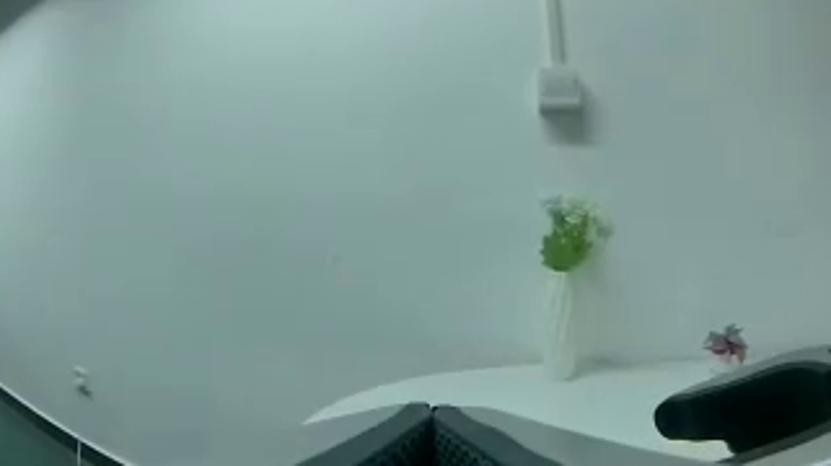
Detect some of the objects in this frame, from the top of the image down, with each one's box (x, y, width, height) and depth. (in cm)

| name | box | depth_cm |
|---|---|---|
| white wall socket | [536, 65, 49, 51] | 75.8 |
| green plant | [541, 197, 73, 77] | 65.6 |
| white vase | [544, 272, 33, 109] | 68.3 |
| pink flower | [704, 324, 44, 41] | 61.7 |

